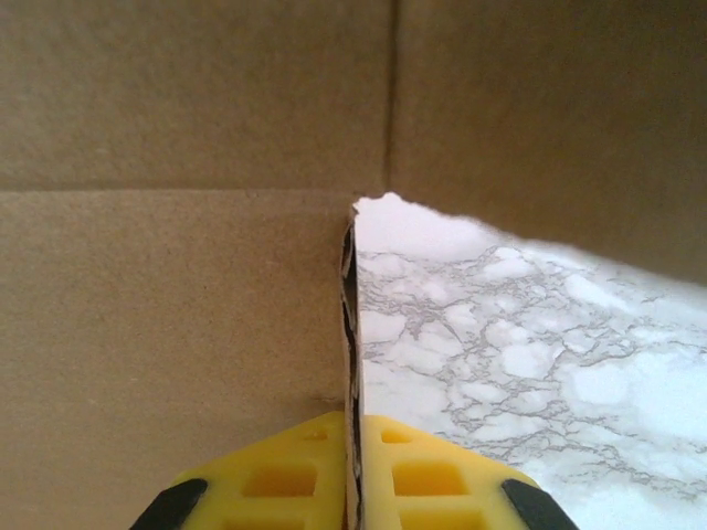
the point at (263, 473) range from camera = 7 cm
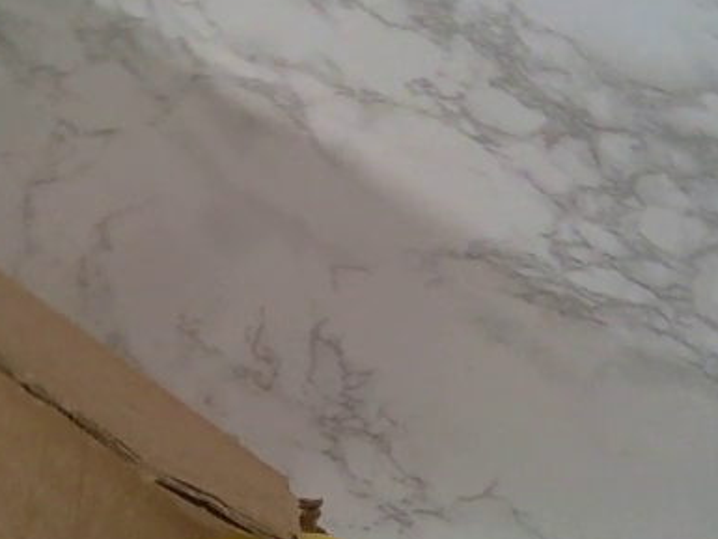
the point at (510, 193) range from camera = 35 cm
